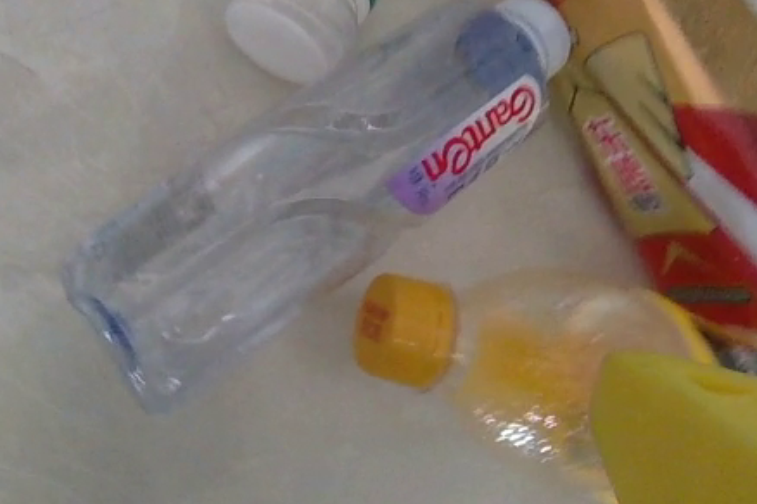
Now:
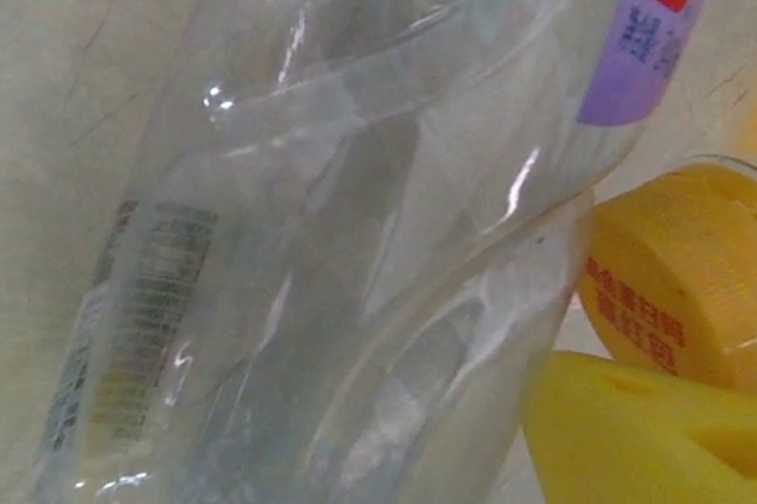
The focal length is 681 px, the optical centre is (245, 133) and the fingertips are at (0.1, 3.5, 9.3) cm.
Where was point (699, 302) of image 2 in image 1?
[395, 318]
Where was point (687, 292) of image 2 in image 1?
[395, 309]
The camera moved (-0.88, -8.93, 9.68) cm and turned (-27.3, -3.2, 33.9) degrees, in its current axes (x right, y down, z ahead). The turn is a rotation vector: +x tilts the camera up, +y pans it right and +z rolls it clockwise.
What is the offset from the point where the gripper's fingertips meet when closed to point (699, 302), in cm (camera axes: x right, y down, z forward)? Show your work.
Match in image 1: (395, 318)
Lens distortion: small
Corrected for the turn = (395, 318) rotated by (27.3, 3.2, -33.9) degrees = (421, -126)
Parallax in y = -126 − 302 = -428 px
Pixels from centre = -126 − 133 = -259 px
Depth = (focal length × move down − pixels from centre × move ahead) / parallax = (681 × (-8.93) − (-259) × 9.68) / (-428) = (-6081.33 − (-2507.12)) / (-428) = -3574.21 / (-428) = 8.4 cm
Right of the camera = (x − centre x) × depth / focal length = (699 − 245) × 8.4 / 681 = 5.6 cm
Down from the camera = (y − centre y) × depth / focal length = (302 − 133) × 8.4 / 681 = 2.1 cm
Offset = (right, down, depth) − fingertips = (5.6, 2.1, 8.4) − (0.1, 3.5, 9.3) = (5.5, -1.4, -0.9) cm
Between the fingers? no
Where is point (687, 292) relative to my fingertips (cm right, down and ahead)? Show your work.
Match in image 1: (395, 309)
Lens distortion: small
Corrected for the turn = (395, 309) rotated by (27.3, 3.2, -33.9) degrees = (417, -134)
Parallax in y = -134 − 292 = -426 px
Pixels from centre = -134 − 133 = -267 px
Depth = (focal length × move down − pixels from centre × move ahead) / parallax = (681 × (-8.93) − (-267) × 9.68) / (-426) = (-6081.33 − (-2584.56)) / (-426) = -3496.77 / (-426) = 8.2 cm
Right of the camera = (x − centre x) × depth / focal length = (687 − 245) × 8.2 / 681 = 5.3 cm
Down from the camera = (y − centre y) × depth / focal length = (292 − 133) × 8.2 / 681 = 1.9 cm
Offset = (right, down, depth) − fingertips = (5.3, 1.9, 8.2) − (0.1, 3.5, 9.3) = (5.2, -1.6, -1.1) cm
Between the fingers? no
